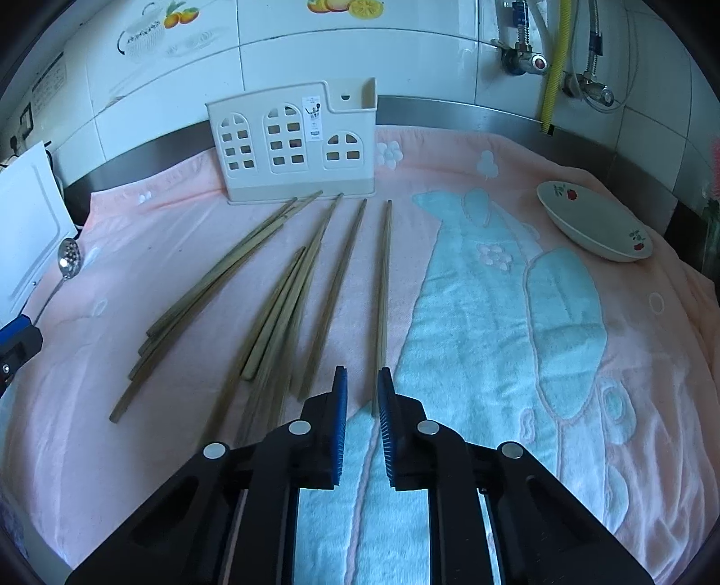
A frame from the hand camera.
Input: depth from camera for point (218,137)
[millimetres] Roughly is fine. Format: JSON
Output: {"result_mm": 249}
Input: Compute the norm of the vector from point (252,332) to point (592,281). [millimetres] Roughly is fine. Format: JSON
Output: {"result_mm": 313}
Input: How far does point (593,249) lie from the point of view of this shot? [millimetres] Roughly is fine. Format: JSON
Output: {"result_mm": 220}
Input: I'm trying to figure out if point (298,155) or point (592,281) is closer to the camera. Which? Format: JSON
Output: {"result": "point (592,281)"}
Input: Estimate how far point (593,249) lies from point (218,137) in the physical scene. [millimetres] Roughly is fine. Format: JSON
Output: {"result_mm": 446}
Input: For point (252,332) and point (549,140), which is farther from the camera? Format: JSON
Output: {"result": "point (549,140)"}
Input: Guess how far point (342,319) is from the lens. [millimetres] Roughly is fine. Format: JSON
Output: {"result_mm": 185}
